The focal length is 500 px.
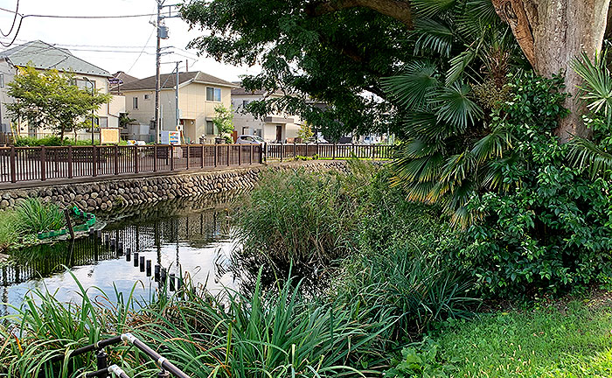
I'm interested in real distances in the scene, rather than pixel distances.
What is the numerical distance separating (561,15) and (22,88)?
26826 mm

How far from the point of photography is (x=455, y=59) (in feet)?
19.7

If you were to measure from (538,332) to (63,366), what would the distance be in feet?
12.1

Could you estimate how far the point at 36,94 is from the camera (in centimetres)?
2559

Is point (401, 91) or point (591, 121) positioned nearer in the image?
point (591, 121)

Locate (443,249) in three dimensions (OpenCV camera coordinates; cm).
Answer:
(151, 67, 551)

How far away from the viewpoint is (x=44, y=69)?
3022 centimetres

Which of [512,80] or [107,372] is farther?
[512,80]

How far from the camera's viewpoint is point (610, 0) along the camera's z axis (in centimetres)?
560

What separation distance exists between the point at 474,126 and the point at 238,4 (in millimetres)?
4565

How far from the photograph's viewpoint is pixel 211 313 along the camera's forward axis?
14.9 feet

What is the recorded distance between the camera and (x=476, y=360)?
3.82 m

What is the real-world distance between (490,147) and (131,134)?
124ft

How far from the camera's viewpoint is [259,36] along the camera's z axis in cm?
870

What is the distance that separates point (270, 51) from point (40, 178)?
9.37 meters

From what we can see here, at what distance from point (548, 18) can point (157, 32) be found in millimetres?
25144

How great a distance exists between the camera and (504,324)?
4.46 m

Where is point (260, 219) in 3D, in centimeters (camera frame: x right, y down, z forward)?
(-87, 58, 970)

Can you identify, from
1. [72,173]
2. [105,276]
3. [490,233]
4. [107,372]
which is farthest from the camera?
[72,173]

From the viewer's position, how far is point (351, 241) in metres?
8.38

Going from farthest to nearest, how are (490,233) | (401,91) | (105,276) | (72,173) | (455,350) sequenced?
1. (72,173)
2. (105,276)
3. (401,91)
4. (490,233)
5. (455,350)

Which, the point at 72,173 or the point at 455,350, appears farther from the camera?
the point at 72,173

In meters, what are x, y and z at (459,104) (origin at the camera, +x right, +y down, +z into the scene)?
(1.74, -0.96, 5.70)
